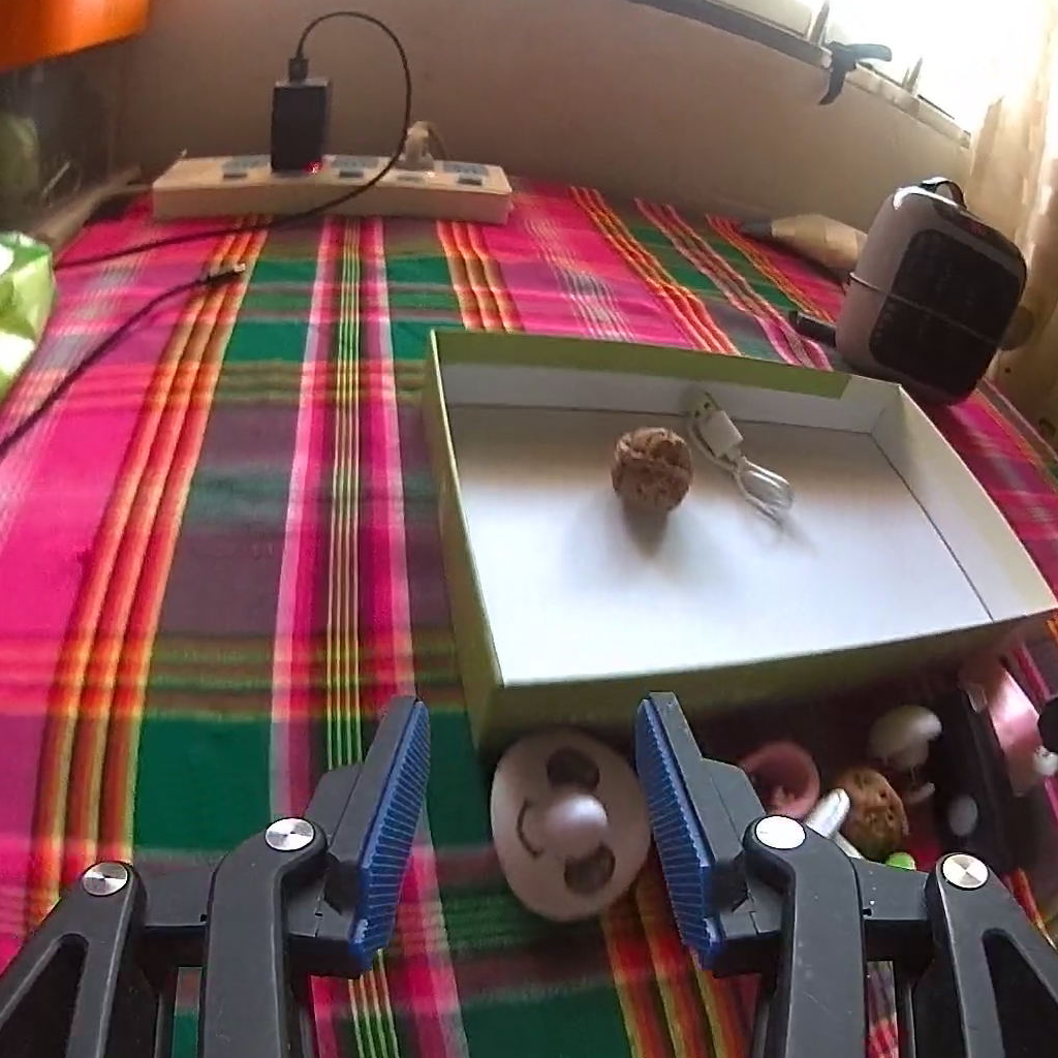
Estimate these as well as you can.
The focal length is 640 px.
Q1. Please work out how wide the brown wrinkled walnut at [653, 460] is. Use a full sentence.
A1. The width across the brown wrinkled walnut at [653, 460] works out to 2.8 centimetres.

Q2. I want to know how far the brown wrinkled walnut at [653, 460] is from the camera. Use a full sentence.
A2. The brown wrinkled walnut at [653, 460] has a depth from the camera of 20.9 centimetres.

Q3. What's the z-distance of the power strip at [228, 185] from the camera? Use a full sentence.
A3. In this image, the depth of the power strip at [228, 185] is roughly 34.2 centimetres.

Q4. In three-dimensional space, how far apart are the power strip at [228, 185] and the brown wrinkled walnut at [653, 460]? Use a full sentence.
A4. The Euclidean distance from the power strip at [228, 185] to the brown wrinkled walnut at [653, 460] measures 34.7 centimetres.

